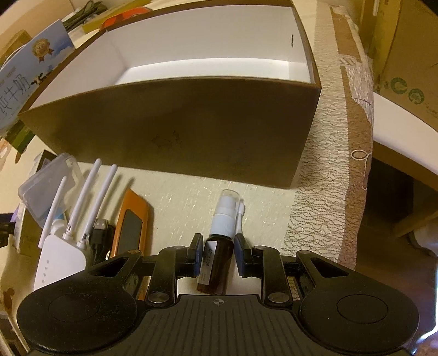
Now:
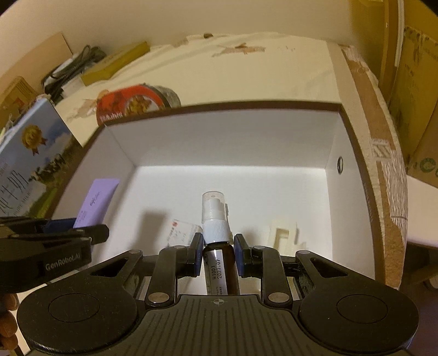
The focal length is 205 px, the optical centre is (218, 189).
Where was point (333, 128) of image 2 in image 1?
[287, 19]
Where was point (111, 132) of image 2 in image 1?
[110, 36]
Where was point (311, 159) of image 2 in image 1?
[274, 50]
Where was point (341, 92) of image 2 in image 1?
[317, 27]
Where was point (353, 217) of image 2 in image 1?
[297, 58]
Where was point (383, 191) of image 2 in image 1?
[345, 83]
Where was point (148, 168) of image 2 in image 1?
[136, 68]
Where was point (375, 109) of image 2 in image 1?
[347, 40]
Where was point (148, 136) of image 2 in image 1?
[140, 35]
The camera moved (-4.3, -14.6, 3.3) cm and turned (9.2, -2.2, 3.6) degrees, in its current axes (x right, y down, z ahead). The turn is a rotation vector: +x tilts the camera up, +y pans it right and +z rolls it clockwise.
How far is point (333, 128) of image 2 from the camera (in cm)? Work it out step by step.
Match in image 1: (287, 19)
Lens distortion: too large to triangulate
Depth ≈ 21.2 cm
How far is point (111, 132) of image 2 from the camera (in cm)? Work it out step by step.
Match in image 1: (110, 36)
Lens distortion: too large to triangulate
Depth ≈ 29.4 cm
